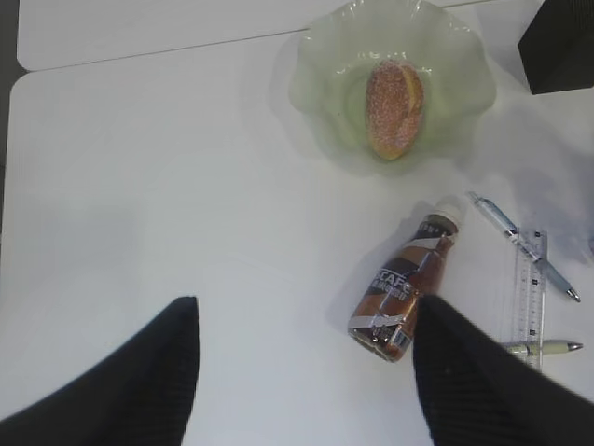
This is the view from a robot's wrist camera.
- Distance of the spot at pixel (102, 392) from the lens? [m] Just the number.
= 0.077
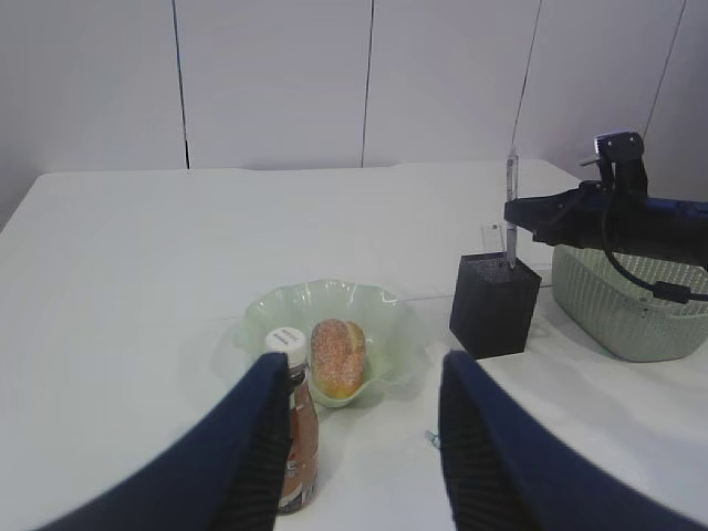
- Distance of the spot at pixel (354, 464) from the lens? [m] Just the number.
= 0.519
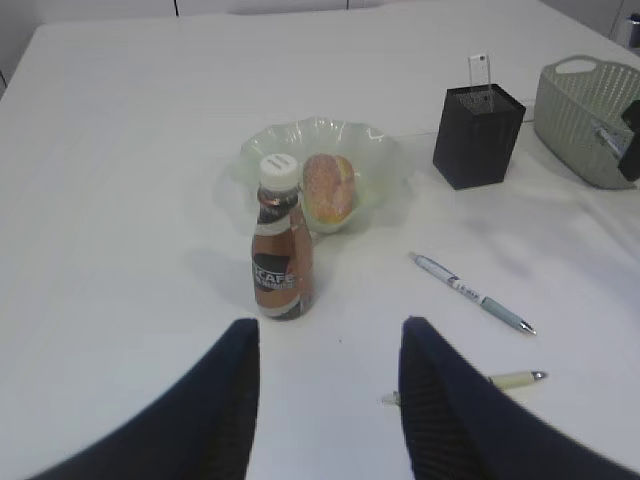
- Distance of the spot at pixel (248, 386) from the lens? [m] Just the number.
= 0.104
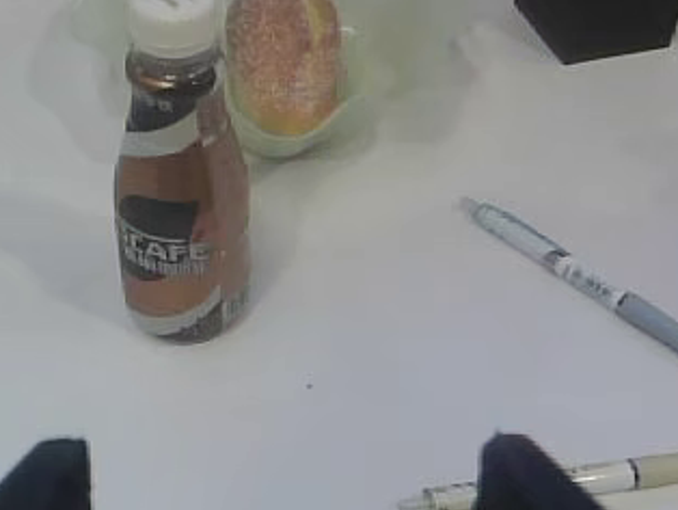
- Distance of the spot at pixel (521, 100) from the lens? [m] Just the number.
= 0.618
